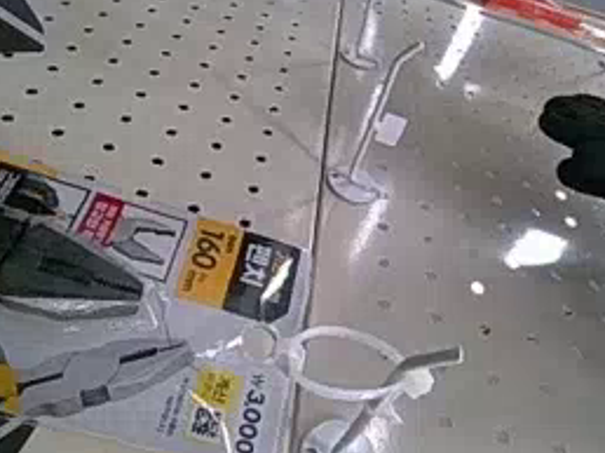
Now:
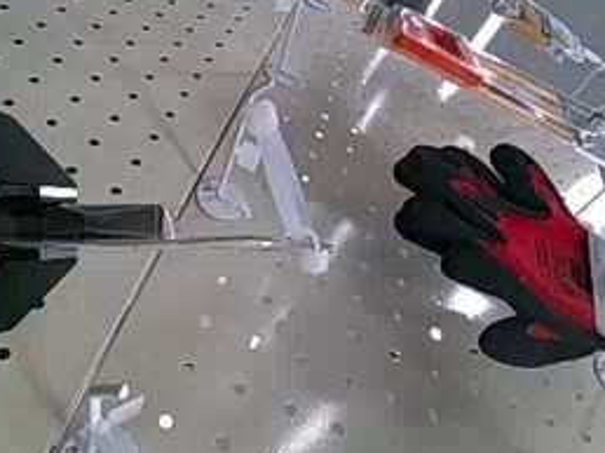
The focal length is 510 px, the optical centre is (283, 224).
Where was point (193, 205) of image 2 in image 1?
[329, 193]
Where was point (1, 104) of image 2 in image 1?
[119, 121]
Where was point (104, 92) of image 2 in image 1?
[207, 97]
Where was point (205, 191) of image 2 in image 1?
[335, 178]
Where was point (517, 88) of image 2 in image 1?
out of view
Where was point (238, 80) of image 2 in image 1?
[321, 70]
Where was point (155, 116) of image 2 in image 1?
[262, 112]
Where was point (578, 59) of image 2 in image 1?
out of view
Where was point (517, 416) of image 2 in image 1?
out of view
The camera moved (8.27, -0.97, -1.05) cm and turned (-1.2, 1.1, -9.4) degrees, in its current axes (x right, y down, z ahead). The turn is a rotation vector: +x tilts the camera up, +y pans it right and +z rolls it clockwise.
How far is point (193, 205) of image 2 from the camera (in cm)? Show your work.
In image 1: (329, 193)
Lens distortion: small
Without the rotation = (329, 193) rotated by (1.2, -1.1, 9.4) degrees = (325, 190)
Disparity in x = 325 - 193 = 132 px
Pixels from centre = 325 - 283 = 42 px
Depth = (focal length * move right - pixels from centre * move ahead) / disparity = (510 * 8.27 - 42 * (-1.05)) / 132 = (4217.7 - (-44.1)) / 132 = 4261.8 / 132 = 32.3 cm
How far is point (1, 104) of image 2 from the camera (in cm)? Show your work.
In image 1: (119, 121)
Lens distortion: small
Without the rotation = (119, 121) rotated by (1.2, -1.1, 9.4) degrees = (127, 83)
Disparity in x = 127 - 1 = 126 px
Pixels from centre = 127 - 283 = -156 px
Depth = (focal length * move right - pixels from centre * move ahead) / disparity = (510 * 8.27 - (-156) * (-1.05)) / 126 = (4217.7 - 163.8) / 126 = 4053.9 / 126 = 32.2 cm
